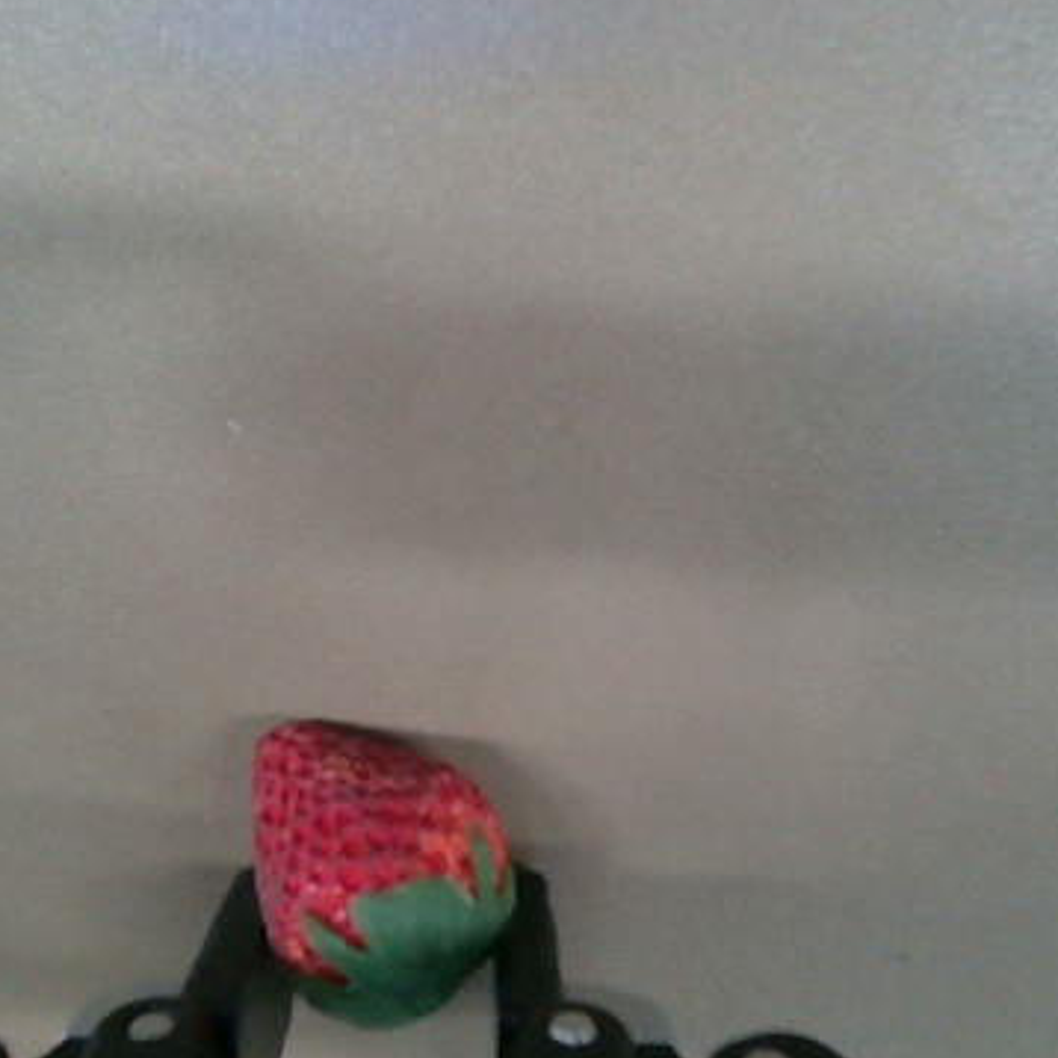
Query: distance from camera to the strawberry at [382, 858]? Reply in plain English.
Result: The strawberry at [382, 858] is at a depth of 133 mm.
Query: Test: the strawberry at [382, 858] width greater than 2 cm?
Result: Yes
